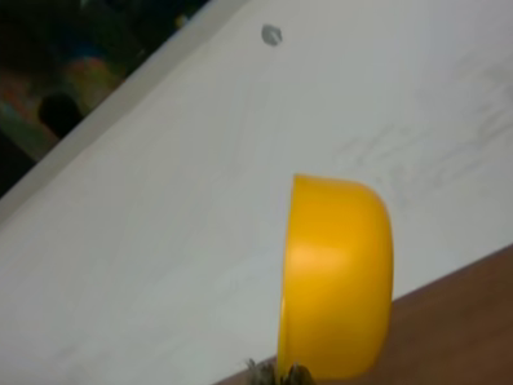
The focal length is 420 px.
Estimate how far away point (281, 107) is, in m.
0.422
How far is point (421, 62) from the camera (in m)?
0.390
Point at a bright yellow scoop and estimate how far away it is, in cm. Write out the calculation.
Location: (337, 275)
Edges: (330, 377), (344, 181)
Apparent span = √((344 - 330)² + (377 - 181)²) = 196 px
True span ≈ 5.4 cm
Depth = focal length × true span / apparent span = 420 × 5.4 / 196 = 11.6 cm
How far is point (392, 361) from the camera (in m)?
0.461
